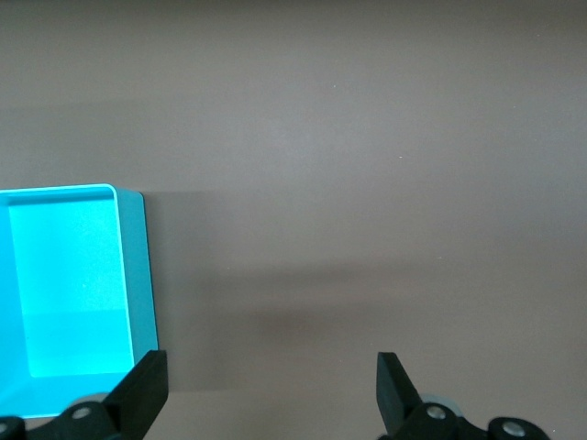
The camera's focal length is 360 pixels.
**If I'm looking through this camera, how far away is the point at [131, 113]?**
Its depth is about 555 mm.

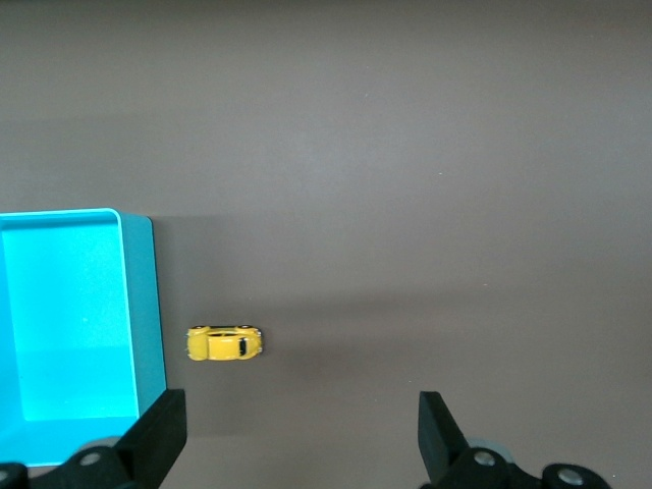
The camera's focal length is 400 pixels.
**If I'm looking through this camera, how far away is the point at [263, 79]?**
Its depth is about 545 mm.

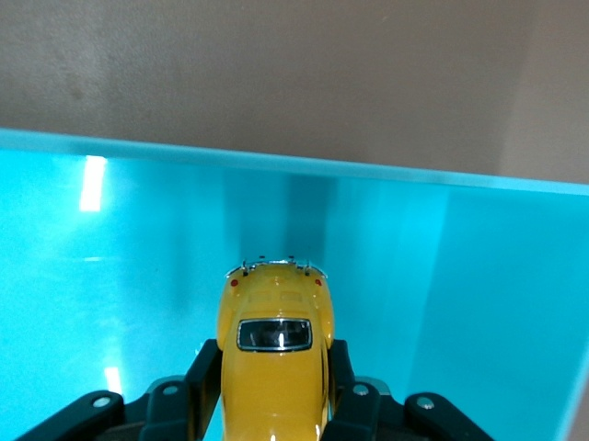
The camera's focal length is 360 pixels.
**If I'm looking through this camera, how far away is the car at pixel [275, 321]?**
Its depth is about 123 mm.

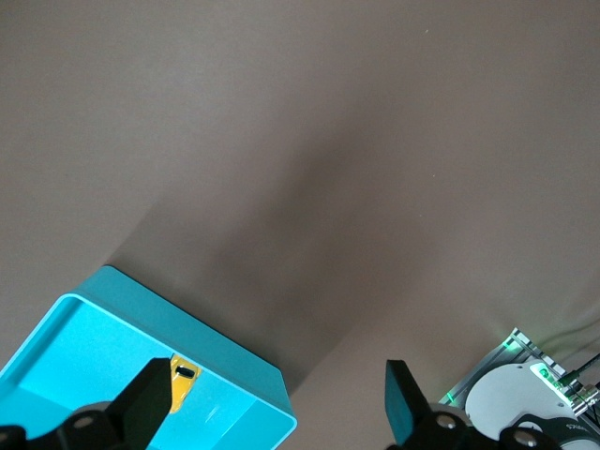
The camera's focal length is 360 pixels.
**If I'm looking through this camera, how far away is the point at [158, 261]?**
Its depth is about 467 mm.

